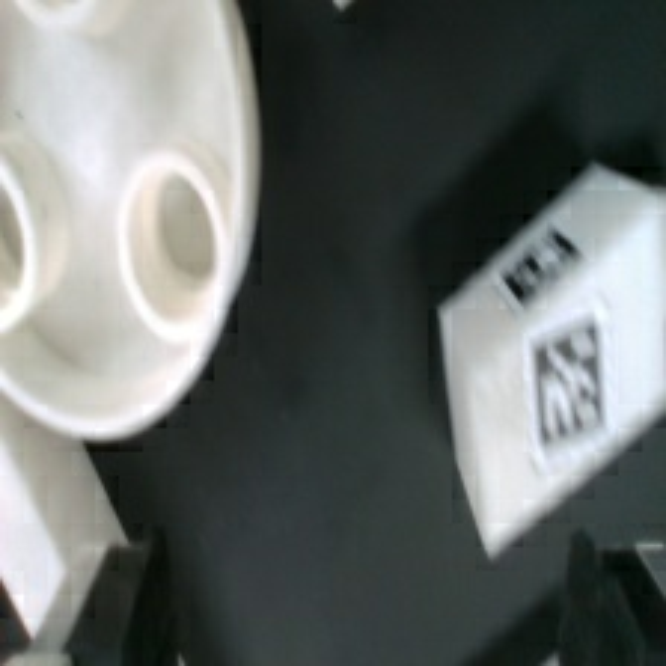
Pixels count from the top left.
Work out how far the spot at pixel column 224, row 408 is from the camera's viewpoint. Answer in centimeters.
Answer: 18 centimeters
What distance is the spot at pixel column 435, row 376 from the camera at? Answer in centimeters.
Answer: 18 centimeters
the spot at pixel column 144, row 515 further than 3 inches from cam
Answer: yes
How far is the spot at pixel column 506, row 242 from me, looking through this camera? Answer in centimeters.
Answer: 17 centimeters
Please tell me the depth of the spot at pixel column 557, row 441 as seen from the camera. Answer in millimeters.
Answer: 145 millimeters
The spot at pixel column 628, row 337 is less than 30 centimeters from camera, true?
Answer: yes
